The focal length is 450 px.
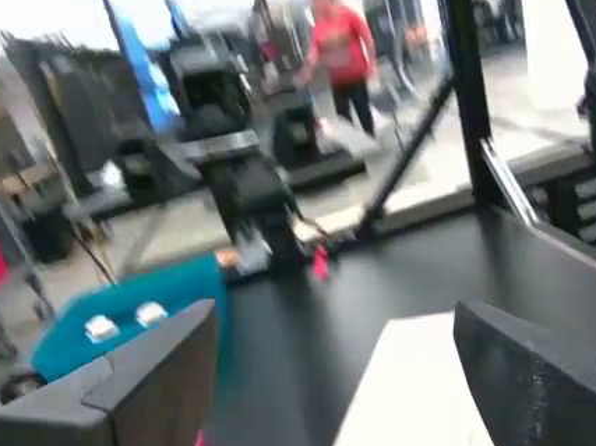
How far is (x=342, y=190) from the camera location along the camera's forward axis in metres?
1.123

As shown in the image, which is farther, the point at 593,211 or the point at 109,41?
the point at 109,41

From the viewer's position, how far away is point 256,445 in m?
0.417

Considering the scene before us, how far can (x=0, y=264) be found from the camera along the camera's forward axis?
3.093m

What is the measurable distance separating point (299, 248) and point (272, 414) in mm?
347

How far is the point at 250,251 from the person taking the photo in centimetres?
81.4

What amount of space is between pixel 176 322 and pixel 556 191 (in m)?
0.861

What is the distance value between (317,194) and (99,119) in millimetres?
632

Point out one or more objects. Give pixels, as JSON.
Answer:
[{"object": "blue tray", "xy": [70, 349]}]

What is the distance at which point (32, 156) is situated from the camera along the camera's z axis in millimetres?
4409

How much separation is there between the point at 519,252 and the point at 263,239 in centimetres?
39.3

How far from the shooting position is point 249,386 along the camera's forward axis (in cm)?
50.2

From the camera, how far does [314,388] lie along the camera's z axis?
18.43 inches

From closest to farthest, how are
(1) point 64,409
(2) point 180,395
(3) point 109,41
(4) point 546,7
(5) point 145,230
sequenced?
1. (1) point 64,409
2. (2) point 180,395
3. (3) point 109,41
4. (4) point 546,7
5. (5) point 145,230

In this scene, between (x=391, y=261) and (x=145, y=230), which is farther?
(x=145, y=230)

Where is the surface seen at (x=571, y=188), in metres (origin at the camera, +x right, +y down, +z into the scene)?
(0.481, -0.060, 0.793)

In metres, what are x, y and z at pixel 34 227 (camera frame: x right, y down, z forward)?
(-2.071, 0.040, 3.527)

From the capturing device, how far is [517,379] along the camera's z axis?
0.080 m
